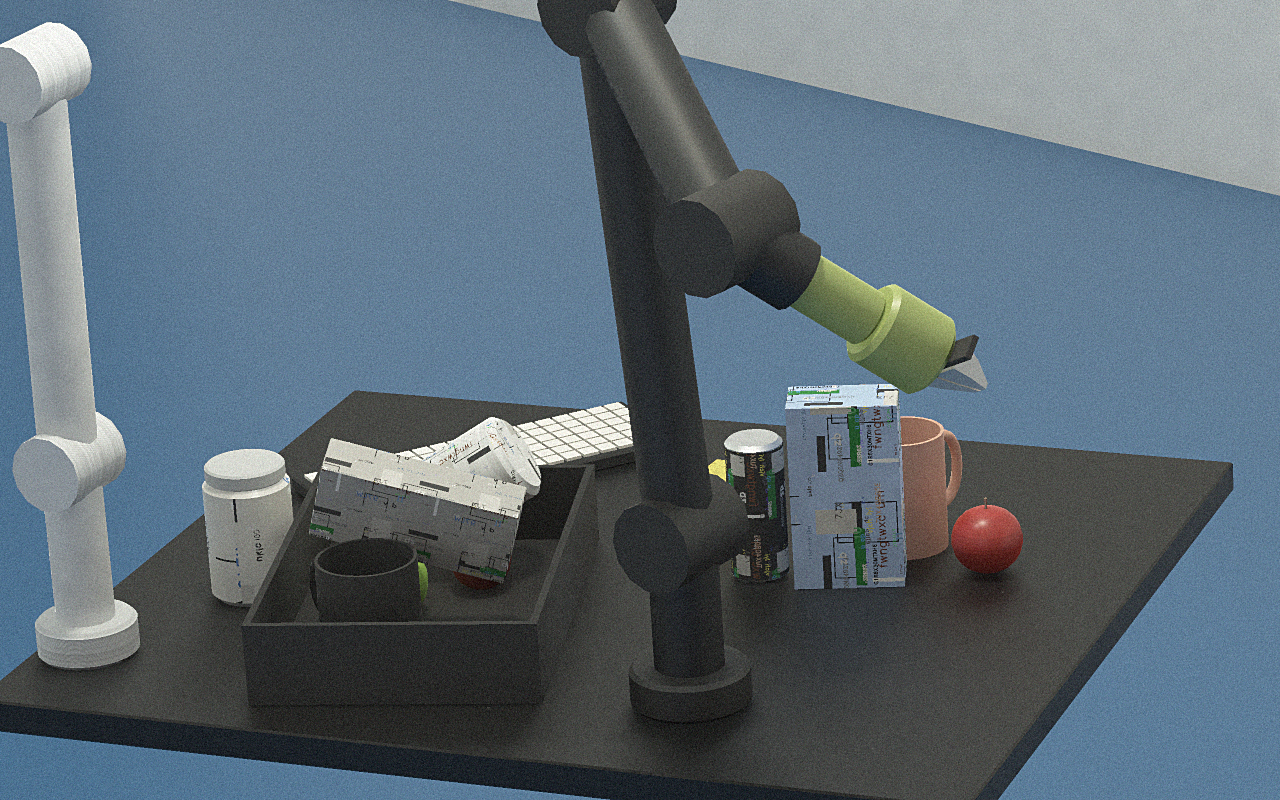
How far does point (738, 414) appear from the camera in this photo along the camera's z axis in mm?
7140

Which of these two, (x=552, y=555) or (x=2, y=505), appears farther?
(x=2, y=505)

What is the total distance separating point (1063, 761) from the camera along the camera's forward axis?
19.707ft

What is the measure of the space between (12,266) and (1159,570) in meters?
3.487

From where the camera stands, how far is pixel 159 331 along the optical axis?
760.9 centimetres

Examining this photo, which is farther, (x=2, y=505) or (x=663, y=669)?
(x=2, y=505)

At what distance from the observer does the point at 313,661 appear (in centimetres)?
455.1

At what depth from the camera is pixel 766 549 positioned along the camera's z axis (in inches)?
186.93

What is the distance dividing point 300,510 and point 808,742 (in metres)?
0.617

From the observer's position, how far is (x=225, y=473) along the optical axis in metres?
4.749

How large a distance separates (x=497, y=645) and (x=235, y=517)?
34.9 centimetres

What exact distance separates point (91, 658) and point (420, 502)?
32.9 centimetres

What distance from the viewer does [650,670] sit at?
4.503m

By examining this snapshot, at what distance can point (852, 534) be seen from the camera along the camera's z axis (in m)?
4.721

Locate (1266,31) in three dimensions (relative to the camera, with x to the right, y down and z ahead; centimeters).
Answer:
(93.5, -55.0, 781.0)

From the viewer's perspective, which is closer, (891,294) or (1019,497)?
(891,294)

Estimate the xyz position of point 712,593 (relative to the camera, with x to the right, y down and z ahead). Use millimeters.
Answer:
(62, 165, 4467)

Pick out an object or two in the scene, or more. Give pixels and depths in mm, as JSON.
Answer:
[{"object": "box", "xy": [846, 486], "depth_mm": 4706}]
